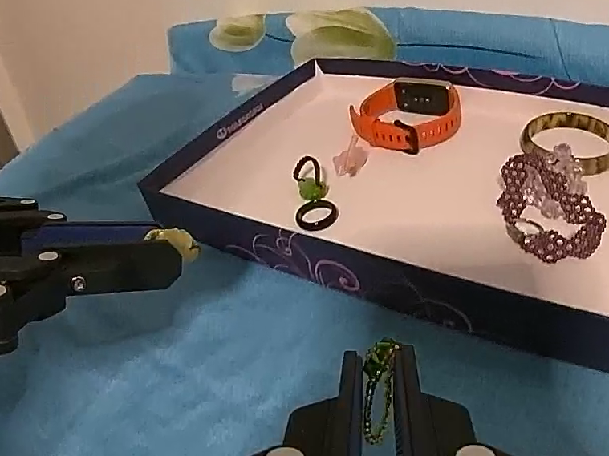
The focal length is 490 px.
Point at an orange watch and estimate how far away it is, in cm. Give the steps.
Pixel: (435, 100)
Edges: (349, 113), (461, 119)
Apparent span = √((461 − 349)² + (119 − 113)²) = 112 px
True span ≈ 7.1 cm
Depth = focal length × true span / apparent span = 490 × 7.1 / 112 = 31.1 cm
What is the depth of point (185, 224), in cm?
25.7
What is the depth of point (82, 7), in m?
0.650
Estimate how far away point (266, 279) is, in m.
0.233
